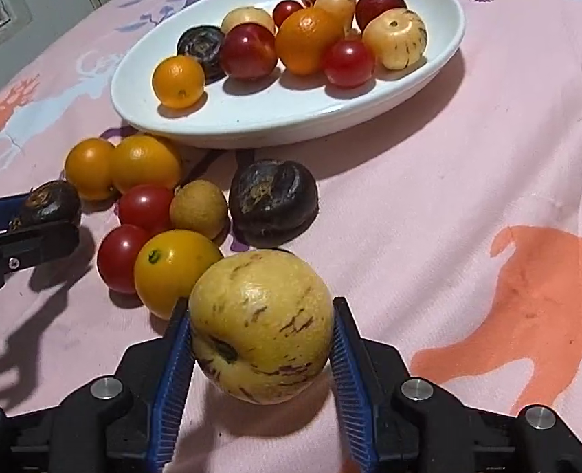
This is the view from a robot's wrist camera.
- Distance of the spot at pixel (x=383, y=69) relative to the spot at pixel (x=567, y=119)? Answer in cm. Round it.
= 12
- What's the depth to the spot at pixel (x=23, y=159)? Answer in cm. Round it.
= 30
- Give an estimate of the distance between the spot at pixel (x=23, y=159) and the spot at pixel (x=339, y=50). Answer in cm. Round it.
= 27
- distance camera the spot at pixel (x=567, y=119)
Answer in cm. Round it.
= 18
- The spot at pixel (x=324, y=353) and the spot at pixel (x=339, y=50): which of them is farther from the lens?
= spot at pixel (x=339, y=50)
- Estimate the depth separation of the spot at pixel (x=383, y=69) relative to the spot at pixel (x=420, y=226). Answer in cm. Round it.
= 7
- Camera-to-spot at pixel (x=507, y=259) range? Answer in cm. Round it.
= 14
